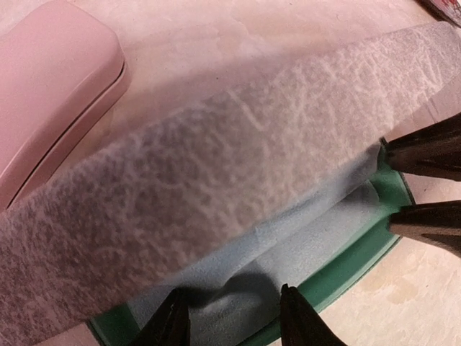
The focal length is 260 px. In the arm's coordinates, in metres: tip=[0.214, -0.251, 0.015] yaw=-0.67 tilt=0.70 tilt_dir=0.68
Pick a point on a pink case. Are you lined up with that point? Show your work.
Pink case: at (65, 75)
Where the gripper would land if it went straight down: (231, 295)
Error right in the picture ≈ -0.069 m
Error up in the picture ≈ 0.084 m
Picture right, in the arm's axes = (cos(yaw), sin(yaw)) = (cos(-0.67), sin(-0.67)) = (0.784, -0.621)
Picture up, in the arm's axes = (-sin(yaw), cos(yaw)) = (0.621, 0.784)
Move = error right × picture right + error up × picture up = -0.069 × (0.784, -0.621) + 0.084 × (0.621, 0.784) = (-0.002, 0.109) m
New position = tip + move = (0.214, -0.251) + (-0.002, 0.109) = (0.212, -0.142) m
Distance to move = √((-0.002)² + 0.109²) = 0.109 m
Lined up (within 0.02 m)? 0.109 ≥ 0.02, so no
